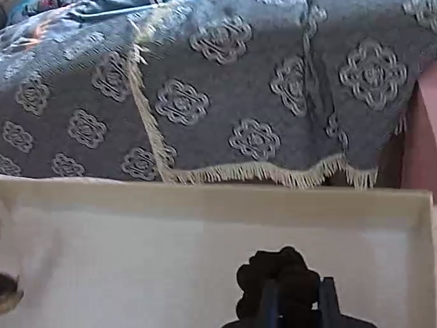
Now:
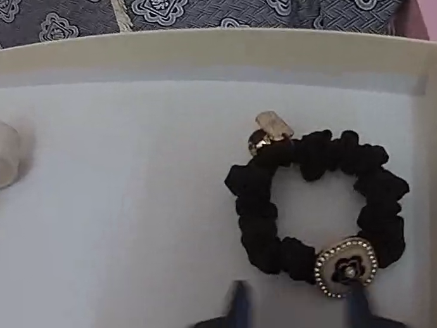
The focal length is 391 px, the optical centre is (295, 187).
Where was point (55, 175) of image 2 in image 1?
[103, 303]
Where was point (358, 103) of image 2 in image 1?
[361, 245]
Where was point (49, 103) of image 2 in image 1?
[90, 233]
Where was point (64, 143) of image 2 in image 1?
[108, 274]
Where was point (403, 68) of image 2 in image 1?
[399, 215]
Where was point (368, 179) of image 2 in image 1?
hidden
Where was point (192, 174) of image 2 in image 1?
[222, 312]
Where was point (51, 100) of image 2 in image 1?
[92, 230]
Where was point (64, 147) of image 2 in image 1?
[109, 278]
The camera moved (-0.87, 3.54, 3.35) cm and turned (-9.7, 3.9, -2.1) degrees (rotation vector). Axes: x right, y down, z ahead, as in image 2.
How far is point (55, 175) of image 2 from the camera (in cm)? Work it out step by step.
Same point in image 1: (103, 303)
Lens distortion: too large to triangulate
Depth ≈ 16.9 cm
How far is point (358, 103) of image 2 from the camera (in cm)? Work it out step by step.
Same point in image 1: (361, 245)
Lens distortion: small
With the camera's turn undone = (361, 245) rotated by (9.7, -3.9, 2.1) degrees = (332, 180)
Disparity in y = 180 − 103 = 77 px
Pixels from centre = 180 − 187 = -7 px
Depth = (focal length × move down − pixels from centre × move ahead) ÷ disparity = (391 × 3.54 − (-7) × 3.35) ÷ 77 = (1384.14 − (-23.45)) ÷ 77 = 1407.59 ÷ 77 = 18.3 cm
